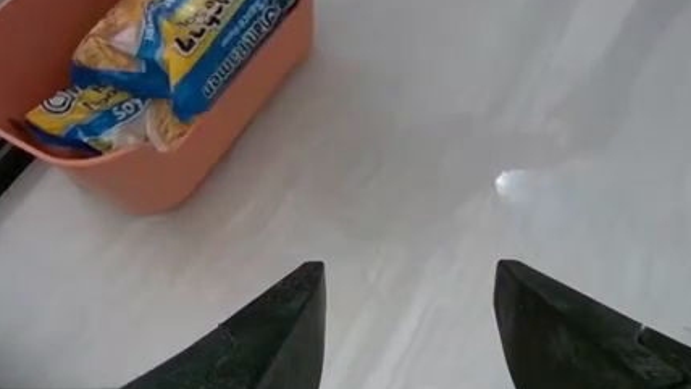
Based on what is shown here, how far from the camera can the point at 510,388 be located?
240 millimetres

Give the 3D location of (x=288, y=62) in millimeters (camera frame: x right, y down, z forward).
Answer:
(-36, -84, 334)

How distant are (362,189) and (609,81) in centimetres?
16.8

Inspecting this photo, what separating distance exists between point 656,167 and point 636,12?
12.3 cm

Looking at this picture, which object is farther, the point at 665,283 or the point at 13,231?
the point at 13,231

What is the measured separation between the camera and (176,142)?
0.272 m

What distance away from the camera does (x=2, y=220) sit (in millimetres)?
329

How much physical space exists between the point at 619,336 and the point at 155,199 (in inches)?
10.38

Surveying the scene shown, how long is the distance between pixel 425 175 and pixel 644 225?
0.120 meters

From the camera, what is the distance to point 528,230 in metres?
0.278

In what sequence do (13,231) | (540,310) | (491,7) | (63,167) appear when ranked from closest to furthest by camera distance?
(540,310) < (63,167) < (13,231) < (491,7)

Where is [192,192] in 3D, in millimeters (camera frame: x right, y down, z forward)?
(-92, -1, 318)

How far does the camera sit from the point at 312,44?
353mm

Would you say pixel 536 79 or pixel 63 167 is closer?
pixel 63 167

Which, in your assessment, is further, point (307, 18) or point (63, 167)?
point (307, 18)

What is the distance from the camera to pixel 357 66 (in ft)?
1.154

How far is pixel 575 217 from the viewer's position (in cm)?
27.8

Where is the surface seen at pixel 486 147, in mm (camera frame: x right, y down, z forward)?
(84, -28, 307)

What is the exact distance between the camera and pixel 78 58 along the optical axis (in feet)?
1.011

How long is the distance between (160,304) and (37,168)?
0.139 m

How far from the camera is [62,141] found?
0.304 metres

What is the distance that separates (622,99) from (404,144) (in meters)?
0.135

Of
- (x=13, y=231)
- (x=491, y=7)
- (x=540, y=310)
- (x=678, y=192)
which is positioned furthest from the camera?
(x=491, y=7)
